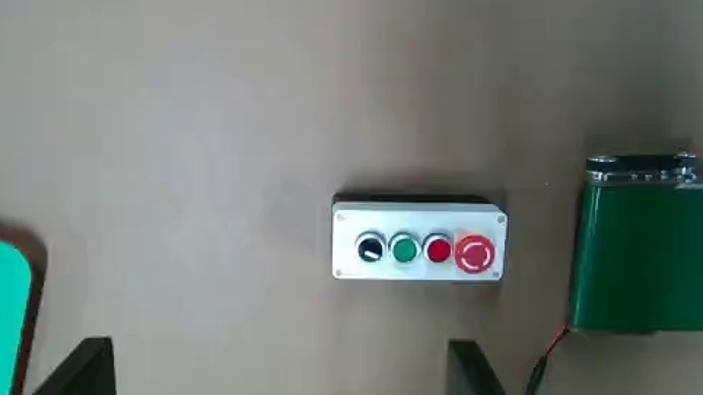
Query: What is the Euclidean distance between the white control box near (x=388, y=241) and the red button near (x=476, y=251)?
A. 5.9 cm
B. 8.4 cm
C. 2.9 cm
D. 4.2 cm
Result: B.
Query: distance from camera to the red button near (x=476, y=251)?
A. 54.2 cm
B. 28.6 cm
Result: A.
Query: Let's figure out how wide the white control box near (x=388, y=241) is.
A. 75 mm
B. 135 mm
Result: A.
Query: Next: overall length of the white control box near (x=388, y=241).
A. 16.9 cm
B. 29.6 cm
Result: A.
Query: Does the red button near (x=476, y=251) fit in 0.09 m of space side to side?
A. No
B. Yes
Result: B.
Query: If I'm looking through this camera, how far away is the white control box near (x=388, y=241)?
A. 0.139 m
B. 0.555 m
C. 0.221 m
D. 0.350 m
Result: B.
